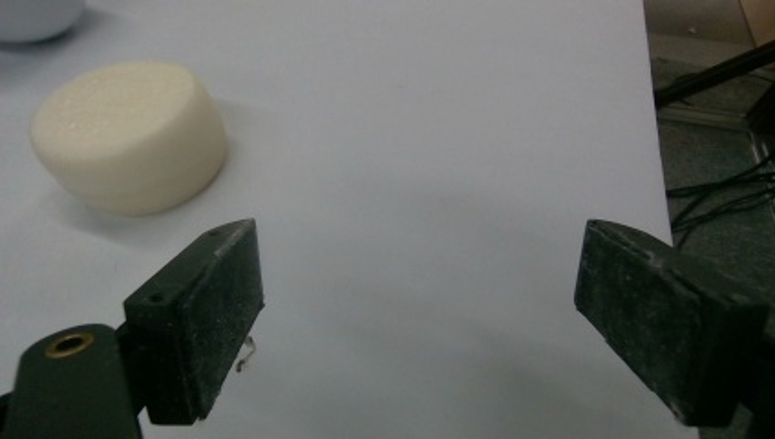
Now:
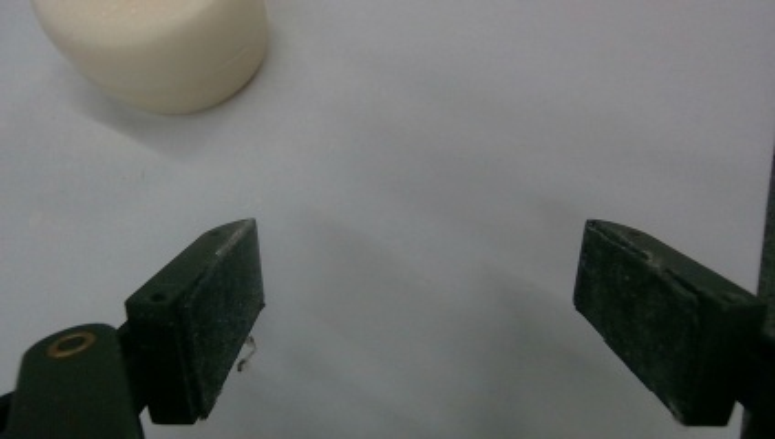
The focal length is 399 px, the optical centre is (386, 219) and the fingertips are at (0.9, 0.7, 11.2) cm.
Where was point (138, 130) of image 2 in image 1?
[113, 233]
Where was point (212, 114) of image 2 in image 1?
[180, 209]
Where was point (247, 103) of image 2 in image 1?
[211, 196]
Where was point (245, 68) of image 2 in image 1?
[207, 169]
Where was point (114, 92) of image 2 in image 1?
[94, 200]
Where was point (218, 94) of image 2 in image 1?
[184, 191]
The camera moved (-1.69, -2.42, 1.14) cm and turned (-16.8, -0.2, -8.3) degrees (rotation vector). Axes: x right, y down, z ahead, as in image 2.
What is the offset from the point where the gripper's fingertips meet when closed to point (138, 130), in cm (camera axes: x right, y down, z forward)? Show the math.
Match in image 1: (113, 233)
Lens distortion: small
Corrected for the turn = (113, 233) rotated by (16.8, 0.2, 8.3) degrees = (111, 72)
Disparity in y = 72 - 130 = -58 px
Pixels from centre = 72 - 219 = -147 px
Depth = (focal length · move down - pixels from centre · move ahead) / disparity = (399 · (-2.42) - (-147) · 1.14) / (-58) = (-965.58 - (-167.58)) / (-58) = -798 / (-58) = 13.8 cm
Right of the camera = (x - centre x) · depth / focal length = (138 - 386) · 13.8 / 399 = -8.6 cm
Down from the camera = (y - centre y) · depth / focal length = (130 - 219) · 13.8 / 399 = -3.1 cm
Offset = (right, down, depth) - fingertips = (-8.6, -3.1, 13.8) - (0.9, 0.7, 11.2) = (-9.5, -3.8, 2.6) cm
Between the fingers? no
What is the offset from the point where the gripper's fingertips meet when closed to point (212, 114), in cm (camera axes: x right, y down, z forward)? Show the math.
Match in image 1: (180, 209)
Lens distortion: small
Corrected for the turn = (180, 209) rotated by (16.8, 0.2, 8.3) degrees = (181, 56)
Disparity in y = 56 - 114 = -58 px
Pixels from centre = 56 - 219 = -163 px
Depth = (focal length · move down - pixels from centre · move ahead) / disparity = (399 · (-2.42) - (-163) · 1.14) / (-58) = (-965.58 - (-185.82)) / (-58) = -779.76 / (-58) = 13.4 cm
Right of the camera = (x - centre x) · depth / focal length = (212 - 386) · 13.4 / 399 = -5.8 cm
Down from the camera = (y - centre y) · depth / focal length = (114 - 219) · 13.4 / 399 = -3.5 cm
Offset = (right, down, depth) - fingertips = (-5.8, -3.5, 13.4) - (0.9, 0.7, 11.2) = (-6.7, -4.2, 2.2) cm
Between the fingers? no
